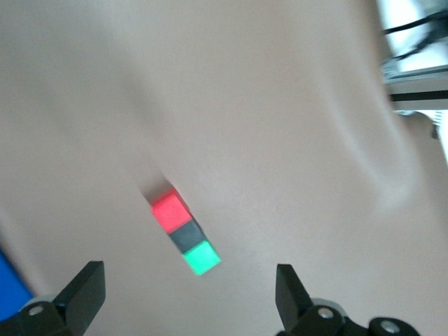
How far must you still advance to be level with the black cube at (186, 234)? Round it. Approximately 20 cm
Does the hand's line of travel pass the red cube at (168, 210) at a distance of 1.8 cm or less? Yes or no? No
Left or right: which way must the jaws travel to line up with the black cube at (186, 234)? Left
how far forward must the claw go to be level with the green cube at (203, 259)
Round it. Approximately 21 cm
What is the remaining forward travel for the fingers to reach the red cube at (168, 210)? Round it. Approximately 19 cm
